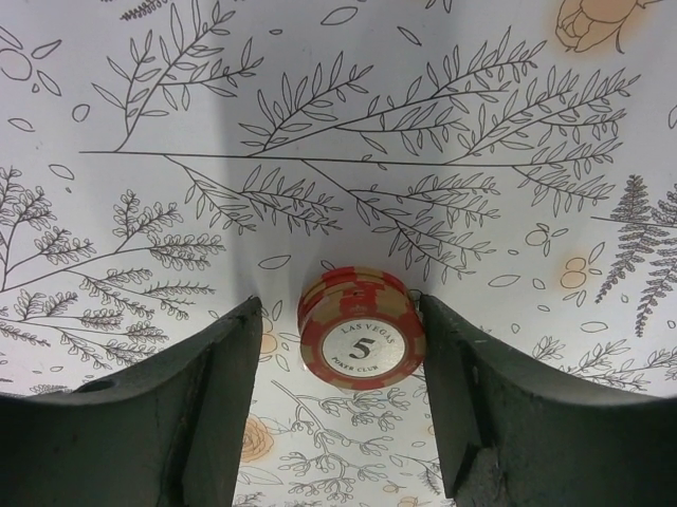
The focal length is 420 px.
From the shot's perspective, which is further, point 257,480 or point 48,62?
point 257,480

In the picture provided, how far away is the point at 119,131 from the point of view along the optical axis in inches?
4.58

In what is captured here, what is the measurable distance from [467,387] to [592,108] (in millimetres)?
84

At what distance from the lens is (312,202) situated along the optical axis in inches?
5.06

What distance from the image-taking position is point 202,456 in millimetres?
86

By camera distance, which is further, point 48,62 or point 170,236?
point 170,236

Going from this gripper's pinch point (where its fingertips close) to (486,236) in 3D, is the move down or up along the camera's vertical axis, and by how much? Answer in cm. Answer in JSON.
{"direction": "up", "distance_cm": 2.6}

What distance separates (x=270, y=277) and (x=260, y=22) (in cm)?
7.8

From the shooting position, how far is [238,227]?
13.3cm

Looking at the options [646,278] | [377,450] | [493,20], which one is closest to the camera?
[493,20]

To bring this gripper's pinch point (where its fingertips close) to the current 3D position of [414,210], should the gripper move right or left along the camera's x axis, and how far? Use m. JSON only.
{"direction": "right", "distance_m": 0.024}

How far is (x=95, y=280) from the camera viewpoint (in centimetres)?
14.4

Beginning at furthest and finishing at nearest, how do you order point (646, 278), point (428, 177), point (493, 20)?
point (646, 278)
point (428, 177)
point (493, 20)

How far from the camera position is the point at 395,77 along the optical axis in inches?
4.30

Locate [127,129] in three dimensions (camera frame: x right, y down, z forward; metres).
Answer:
(-0.061, -0.035, 0.116)

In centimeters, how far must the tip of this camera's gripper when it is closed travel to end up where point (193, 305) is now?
5.3

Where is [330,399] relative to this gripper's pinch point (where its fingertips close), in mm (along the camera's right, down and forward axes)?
(-4, 43, 30)

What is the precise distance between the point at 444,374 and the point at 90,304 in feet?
0.416

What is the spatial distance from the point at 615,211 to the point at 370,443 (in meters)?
0.143

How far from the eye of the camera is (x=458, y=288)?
147 millimetres

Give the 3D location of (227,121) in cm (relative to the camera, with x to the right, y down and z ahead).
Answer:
(-3.3, -3.7, 11.5)

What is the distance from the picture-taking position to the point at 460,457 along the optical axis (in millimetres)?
97

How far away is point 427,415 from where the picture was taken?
18.6 cm

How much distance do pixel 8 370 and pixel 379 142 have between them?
0.175 meters

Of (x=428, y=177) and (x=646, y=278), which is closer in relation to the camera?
(x=428, y=177)

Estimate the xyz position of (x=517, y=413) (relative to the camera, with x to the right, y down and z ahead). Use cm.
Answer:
(2.7, 2.5, 6.5)
